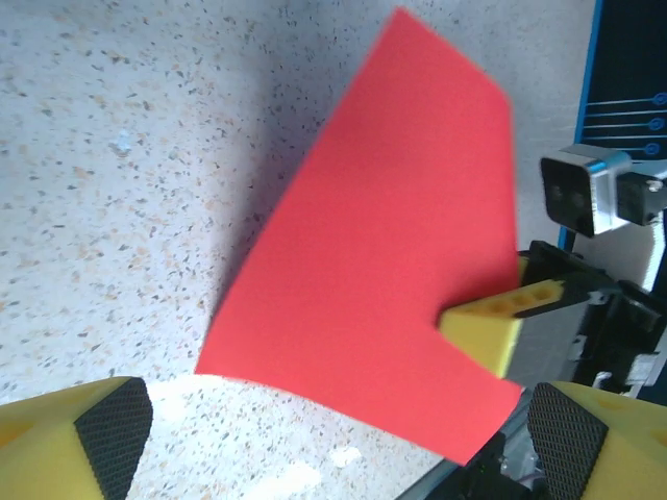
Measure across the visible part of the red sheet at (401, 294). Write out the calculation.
True size ≈ 18.3 cm
Opposite edges: (335, 410), (510, 107)
Size in the image = √((510 − 335)² + (410 − 107)²) = 350 px
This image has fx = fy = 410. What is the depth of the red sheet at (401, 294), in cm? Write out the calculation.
Depth = focal length × true size ÷ size in the image = 410 × 18.3 ÷ 350 = 21.4 cm
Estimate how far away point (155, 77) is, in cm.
16.6
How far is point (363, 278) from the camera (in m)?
0.199
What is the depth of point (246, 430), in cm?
22.9
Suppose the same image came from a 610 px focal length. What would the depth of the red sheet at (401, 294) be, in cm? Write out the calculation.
Depth = focal length × true size ÷ size in the image = 610 × 18.3 ÷ 350 = 31.9 cm
